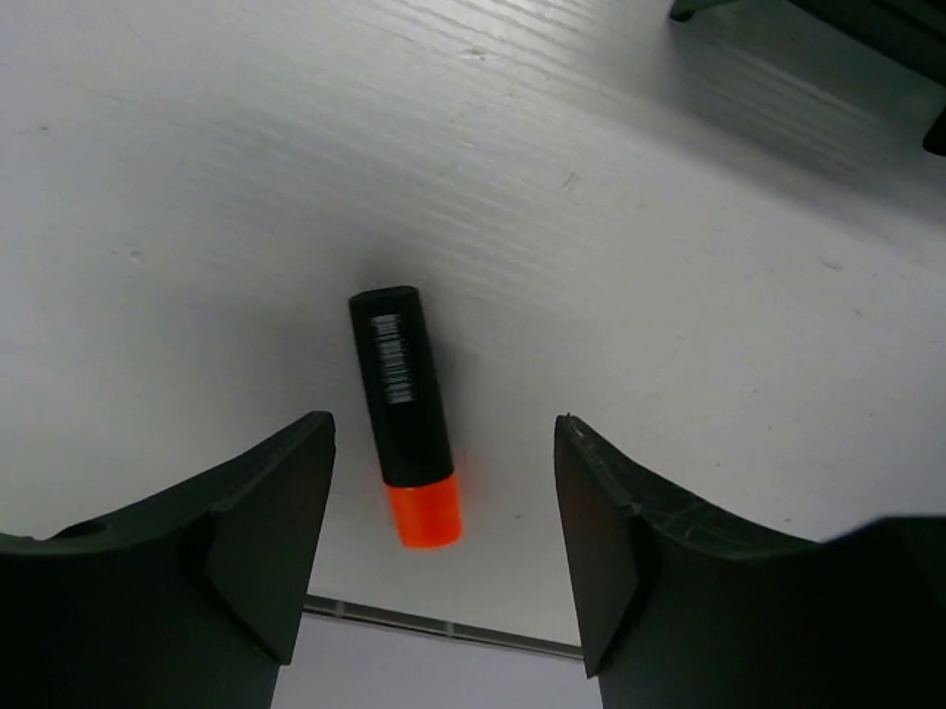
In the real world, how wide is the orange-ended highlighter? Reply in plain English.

Best guess: 25 mm.

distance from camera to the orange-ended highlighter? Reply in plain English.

It's roughly 199 mm from the lens.

